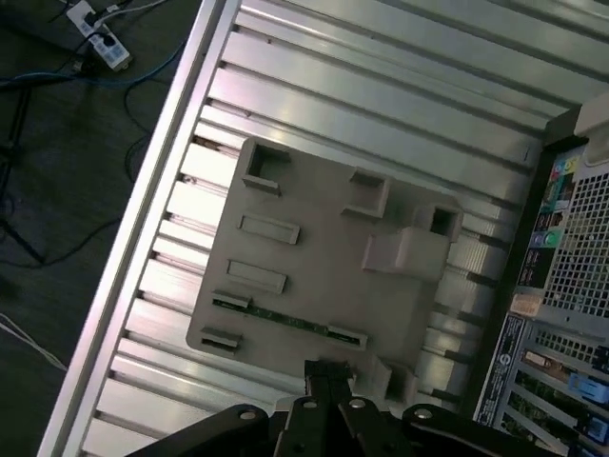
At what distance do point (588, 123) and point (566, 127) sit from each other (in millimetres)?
26

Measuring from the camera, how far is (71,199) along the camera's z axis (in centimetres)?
117.0

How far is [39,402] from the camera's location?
1.15 m

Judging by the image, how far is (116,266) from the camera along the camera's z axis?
0.36m

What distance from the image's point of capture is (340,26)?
0.38 meters

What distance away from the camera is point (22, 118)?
1151 millimetres

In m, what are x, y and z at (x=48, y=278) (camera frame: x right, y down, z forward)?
(-0.792, 0.138, 1.160)

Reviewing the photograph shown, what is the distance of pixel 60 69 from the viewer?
3.795ft

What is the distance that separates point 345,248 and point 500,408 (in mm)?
203

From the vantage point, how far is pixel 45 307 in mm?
1157

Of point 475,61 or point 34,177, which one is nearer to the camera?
point 475,61

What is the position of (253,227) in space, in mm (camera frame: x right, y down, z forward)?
(-45, -6, 349)

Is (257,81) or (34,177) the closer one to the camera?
(257,81)

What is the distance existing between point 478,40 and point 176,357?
434 millimetres

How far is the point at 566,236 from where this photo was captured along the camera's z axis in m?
0.31

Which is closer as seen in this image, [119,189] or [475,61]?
[475,61]

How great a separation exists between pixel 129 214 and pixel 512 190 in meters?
0.38

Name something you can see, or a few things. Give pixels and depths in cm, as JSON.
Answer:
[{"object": "grey fixture plate", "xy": [313, 257], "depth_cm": 35.7}]
